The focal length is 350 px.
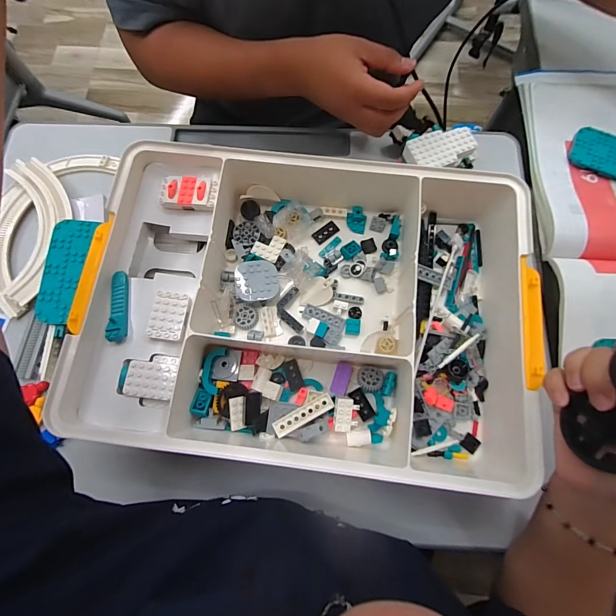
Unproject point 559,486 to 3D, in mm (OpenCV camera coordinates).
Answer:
(201, 143, 276)

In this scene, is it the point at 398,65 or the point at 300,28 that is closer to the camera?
the point at 398,65

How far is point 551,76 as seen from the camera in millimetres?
477

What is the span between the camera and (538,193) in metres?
0.434

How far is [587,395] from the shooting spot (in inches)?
9.87

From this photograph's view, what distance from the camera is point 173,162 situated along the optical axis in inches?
15.50

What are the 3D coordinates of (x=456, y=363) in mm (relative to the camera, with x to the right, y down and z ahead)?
(155, 57, 360)

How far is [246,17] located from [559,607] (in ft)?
2.266

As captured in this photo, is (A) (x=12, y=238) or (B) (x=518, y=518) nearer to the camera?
(B) (x=518, y=518)

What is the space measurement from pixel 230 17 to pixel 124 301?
374 mm

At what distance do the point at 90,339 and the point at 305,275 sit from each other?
226 millimetres

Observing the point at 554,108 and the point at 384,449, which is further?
the point at 554,108

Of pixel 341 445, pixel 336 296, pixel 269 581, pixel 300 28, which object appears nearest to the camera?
pixel 269 581

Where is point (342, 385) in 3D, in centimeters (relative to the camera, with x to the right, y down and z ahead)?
(3.6, 8.1, 36.0)

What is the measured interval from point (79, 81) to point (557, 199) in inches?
67.73

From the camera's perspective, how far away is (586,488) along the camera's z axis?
252 millimetres

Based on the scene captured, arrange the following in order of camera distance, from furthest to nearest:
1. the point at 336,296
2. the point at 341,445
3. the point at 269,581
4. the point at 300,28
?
the point at 300,28 → the point at 336,296 → the point at 341,445 → the point at 269,581

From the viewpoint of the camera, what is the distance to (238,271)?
383 mm

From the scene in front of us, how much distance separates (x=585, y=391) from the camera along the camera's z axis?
251mm

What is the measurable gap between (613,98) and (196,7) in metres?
0.557

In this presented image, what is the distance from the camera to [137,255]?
368 mm

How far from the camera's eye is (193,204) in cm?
36.5

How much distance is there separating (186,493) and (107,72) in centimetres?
159.3
